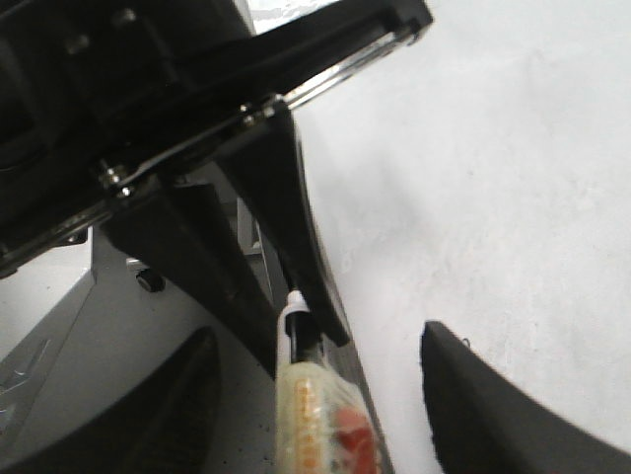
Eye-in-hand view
In camera coordinates, point column 86, row 108 has a depth of 12.0 cm.
Measured from the camera, point column 360, row 232 is 28.8 cm away.
From where the picture was taken, point column 38, row 57 is about 11.7 cm away.
The camera depth at point column 532, row 126 is 23.8 cm.
Point column 532, row 126 lies at a distance from point column 99, row 44 of about 19.9 cm.
